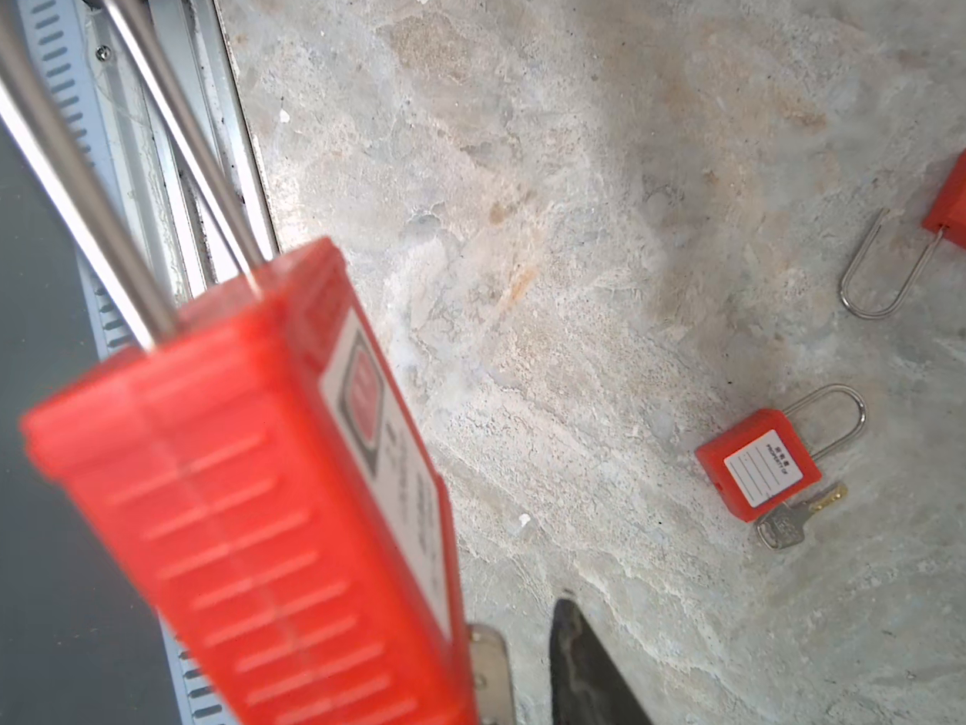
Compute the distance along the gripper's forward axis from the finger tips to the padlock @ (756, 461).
Approx. 154mm.
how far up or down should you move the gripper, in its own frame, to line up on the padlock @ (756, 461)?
You'd move 90mm down.
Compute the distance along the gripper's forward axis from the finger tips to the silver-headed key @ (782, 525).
Approx. 150mm.
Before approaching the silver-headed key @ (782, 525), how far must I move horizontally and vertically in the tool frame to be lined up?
Go 190mm to the right and 128mm down.
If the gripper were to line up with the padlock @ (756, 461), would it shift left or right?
Right.
